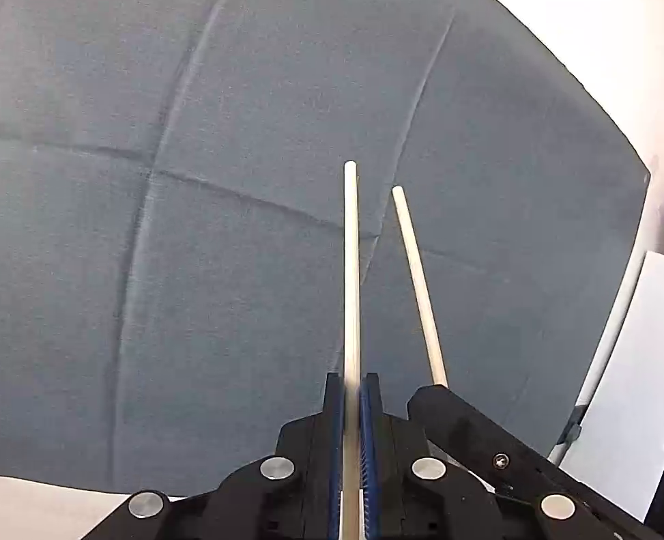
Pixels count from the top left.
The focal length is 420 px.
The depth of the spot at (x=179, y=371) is 0.331 m.
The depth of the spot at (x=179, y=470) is 0.358 m.
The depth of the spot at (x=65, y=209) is 0.258 m.
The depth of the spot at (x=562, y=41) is 0.439 m.
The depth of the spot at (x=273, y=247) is 0.341 m.
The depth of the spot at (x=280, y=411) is 0.389 m.
